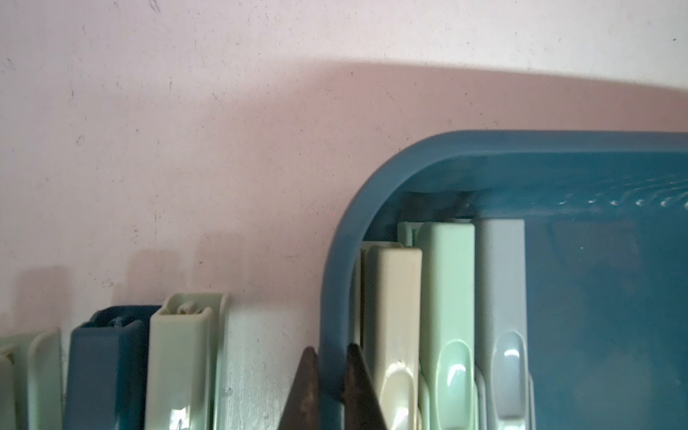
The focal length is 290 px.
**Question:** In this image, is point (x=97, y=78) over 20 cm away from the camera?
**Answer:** No

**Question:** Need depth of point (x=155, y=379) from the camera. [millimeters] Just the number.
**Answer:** 102

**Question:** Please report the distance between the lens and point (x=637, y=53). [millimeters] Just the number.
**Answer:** 209

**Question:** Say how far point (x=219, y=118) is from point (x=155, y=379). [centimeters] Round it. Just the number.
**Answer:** 11

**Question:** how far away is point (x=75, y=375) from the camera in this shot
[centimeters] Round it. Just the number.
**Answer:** 10

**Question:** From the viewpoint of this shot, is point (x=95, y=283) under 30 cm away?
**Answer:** Yes

